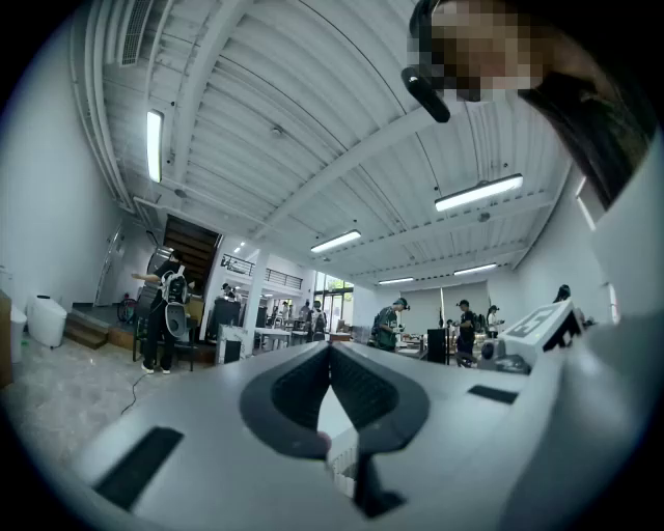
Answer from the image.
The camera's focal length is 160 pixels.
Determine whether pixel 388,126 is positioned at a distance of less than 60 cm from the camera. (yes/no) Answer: No
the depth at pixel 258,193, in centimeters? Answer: 214.2 cm
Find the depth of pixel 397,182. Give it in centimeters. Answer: 177.2 cm
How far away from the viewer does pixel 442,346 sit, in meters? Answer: 2.743 m
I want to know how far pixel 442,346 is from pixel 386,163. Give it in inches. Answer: 144.8 in
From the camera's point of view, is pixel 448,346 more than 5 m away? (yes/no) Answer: No
